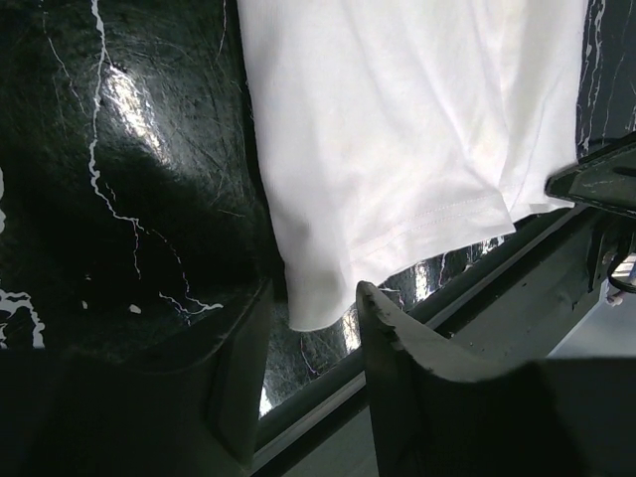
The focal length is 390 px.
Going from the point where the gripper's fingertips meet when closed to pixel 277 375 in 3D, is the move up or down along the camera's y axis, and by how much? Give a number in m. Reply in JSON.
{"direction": "down", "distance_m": 0.041}

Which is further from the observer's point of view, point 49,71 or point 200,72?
point 200,72

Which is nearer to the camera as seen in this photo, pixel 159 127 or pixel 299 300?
pixel 159 127

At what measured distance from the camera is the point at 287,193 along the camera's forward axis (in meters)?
0.14

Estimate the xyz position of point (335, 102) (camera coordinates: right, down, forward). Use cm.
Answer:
(0.6, -5.1, 14.2)

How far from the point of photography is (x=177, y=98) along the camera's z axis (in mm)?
117

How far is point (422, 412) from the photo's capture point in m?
0.06

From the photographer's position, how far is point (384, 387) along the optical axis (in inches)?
3.94

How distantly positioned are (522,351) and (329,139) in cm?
28.3

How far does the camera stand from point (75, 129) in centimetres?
10.5

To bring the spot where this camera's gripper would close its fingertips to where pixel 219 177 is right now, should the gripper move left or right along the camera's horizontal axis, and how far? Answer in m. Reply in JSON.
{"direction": "left", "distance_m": 0.032}

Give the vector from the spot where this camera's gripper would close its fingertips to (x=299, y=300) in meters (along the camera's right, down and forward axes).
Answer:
(-0.006, 0.003, 0.002)

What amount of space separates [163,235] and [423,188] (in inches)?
4.63

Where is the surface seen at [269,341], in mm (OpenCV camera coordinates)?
(-21, 43, 167)

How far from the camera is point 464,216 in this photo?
7.64 inches

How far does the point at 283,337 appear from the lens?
0.17m

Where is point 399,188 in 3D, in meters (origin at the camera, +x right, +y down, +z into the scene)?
(0.036, -0.024, 0.174)

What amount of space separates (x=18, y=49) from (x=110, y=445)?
98mm

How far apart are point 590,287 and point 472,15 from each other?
1.053 feet

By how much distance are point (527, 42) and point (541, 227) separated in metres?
0.16

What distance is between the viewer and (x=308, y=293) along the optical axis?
15.1 cm

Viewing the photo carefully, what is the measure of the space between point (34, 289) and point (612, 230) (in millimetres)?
432

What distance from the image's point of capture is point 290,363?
0.586ft

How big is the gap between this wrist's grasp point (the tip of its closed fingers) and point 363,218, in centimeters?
3.9

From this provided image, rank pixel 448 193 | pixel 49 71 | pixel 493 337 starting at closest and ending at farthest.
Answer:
pixel 49 71 < pixel 448 193 < pixel 493 337

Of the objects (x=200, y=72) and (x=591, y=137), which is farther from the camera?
(x=591, y=137)

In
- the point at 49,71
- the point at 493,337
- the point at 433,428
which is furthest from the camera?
the point at 493,337
